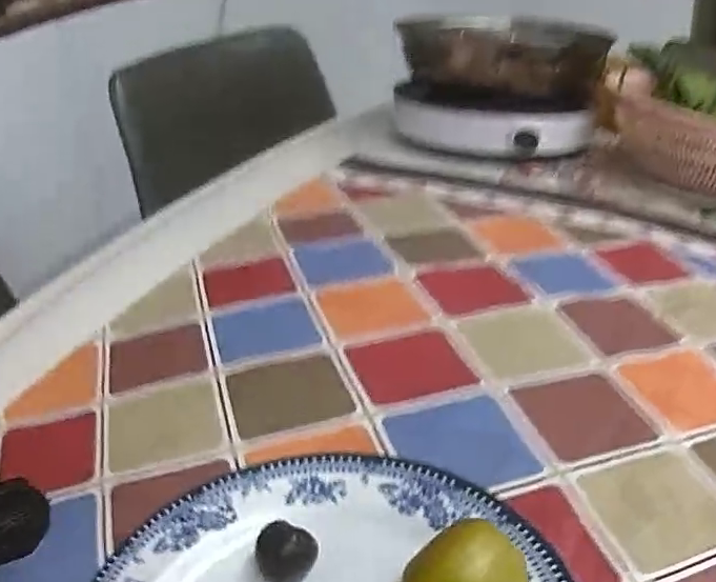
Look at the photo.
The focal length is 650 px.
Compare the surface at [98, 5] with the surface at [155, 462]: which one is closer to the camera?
The surface at [155, 462].
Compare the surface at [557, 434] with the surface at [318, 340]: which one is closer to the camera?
The surface at [557, 434].
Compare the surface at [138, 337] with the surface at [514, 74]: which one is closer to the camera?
The surface at [138, 337].
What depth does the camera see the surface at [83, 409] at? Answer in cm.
38.4 centimetres.
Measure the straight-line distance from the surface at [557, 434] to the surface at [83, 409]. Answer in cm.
28.9 centimetres.
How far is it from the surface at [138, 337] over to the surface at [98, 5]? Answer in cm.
88.6 centimetres.
